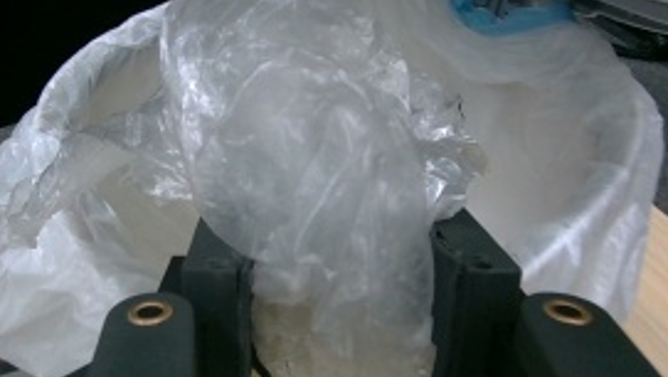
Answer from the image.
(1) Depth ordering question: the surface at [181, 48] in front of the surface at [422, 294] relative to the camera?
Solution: nope
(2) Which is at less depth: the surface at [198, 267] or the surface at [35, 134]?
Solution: the surface at [198, 267]
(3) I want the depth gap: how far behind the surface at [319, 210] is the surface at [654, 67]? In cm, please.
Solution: approx. 149.6 cm
